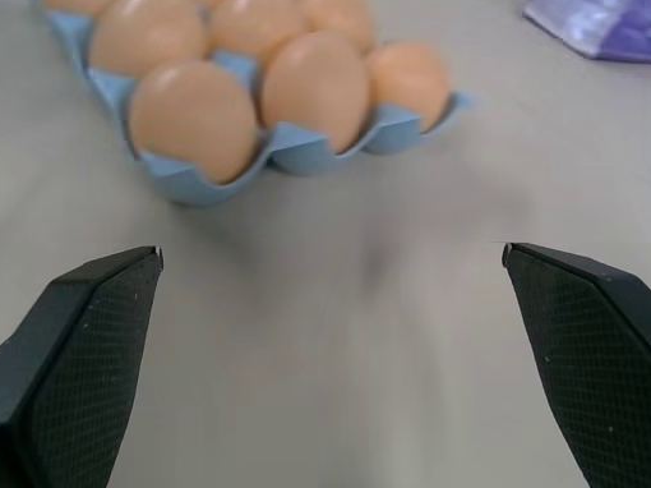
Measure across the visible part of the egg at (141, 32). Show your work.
Physical size ≈ 4.3 cm
Endpoints: (89, 49), (199, 15)
Apparent size = sqrt((199 - 89)^2 + (49 - 15)^2) = 115 px
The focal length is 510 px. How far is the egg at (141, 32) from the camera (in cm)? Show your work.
Depth = focal length * physical size / apparent size = 510 * 4.3 / 115 = 19.1 cm
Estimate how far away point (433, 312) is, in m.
0.169
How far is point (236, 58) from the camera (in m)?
0.194
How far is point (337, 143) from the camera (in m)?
0.185
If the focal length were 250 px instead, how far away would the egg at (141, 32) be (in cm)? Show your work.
Depth = focal length * physical size / apparent size = 250 * 4.3 / 115 = 9.3 cm
